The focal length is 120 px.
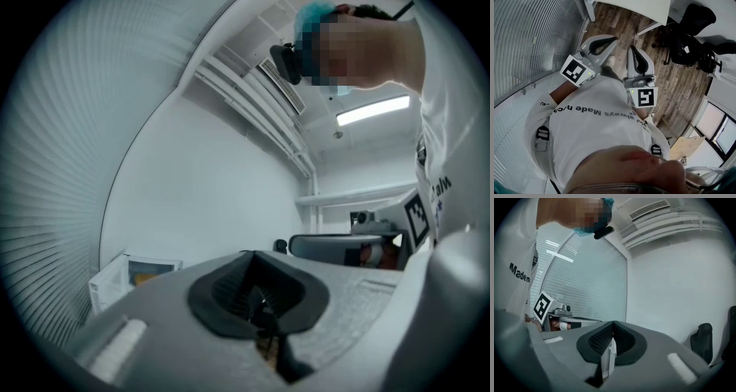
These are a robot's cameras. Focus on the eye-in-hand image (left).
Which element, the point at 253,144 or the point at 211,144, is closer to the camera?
the point at 211,144

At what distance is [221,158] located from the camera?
149.8cm

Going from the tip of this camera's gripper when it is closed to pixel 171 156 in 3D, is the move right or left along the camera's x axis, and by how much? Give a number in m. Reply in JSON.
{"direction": "left", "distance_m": 0.797}

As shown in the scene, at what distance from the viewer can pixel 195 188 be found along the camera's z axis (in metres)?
1.203

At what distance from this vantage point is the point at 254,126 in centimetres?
214.8

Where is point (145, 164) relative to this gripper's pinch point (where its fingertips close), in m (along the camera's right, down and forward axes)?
(-0.962, -0.351, 0.753)

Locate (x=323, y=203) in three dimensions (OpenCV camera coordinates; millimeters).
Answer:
(1915, 205, 2574)

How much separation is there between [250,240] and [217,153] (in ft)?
4.409

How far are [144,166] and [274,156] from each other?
2.380 m

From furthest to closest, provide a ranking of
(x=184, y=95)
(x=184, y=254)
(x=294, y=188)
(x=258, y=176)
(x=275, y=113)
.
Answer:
(x=294, y=188), (x=258, y=176), (x=275, y=113), (x=184, y=95), (x=184, y=254)

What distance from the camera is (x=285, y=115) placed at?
1620 millimetres

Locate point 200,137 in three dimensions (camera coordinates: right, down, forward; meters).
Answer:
(-0.586, -0.730, 1.316)

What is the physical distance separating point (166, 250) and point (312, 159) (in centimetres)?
364.0

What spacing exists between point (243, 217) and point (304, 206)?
97.38 inches

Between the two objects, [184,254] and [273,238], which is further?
[273,238]

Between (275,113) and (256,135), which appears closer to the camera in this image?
(275,113)

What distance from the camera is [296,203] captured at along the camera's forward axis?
118.66 inches

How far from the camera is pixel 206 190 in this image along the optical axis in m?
1.297

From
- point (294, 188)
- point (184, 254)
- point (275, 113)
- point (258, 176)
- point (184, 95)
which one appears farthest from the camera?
point (294, 188)

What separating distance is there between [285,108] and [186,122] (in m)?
1.505

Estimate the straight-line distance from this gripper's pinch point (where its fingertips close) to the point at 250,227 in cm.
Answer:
166.9

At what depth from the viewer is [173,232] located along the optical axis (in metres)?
0.978

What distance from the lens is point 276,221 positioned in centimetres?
224.3

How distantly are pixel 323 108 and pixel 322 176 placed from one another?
1.813 meters

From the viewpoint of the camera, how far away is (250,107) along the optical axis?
1.457m

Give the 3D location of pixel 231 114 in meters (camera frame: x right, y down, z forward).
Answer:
(-0.273, -1.411, 1.752)

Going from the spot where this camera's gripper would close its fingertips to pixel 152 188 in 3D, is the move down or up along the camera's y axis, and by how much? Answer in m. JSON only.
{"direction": "up", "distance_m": 0.119}
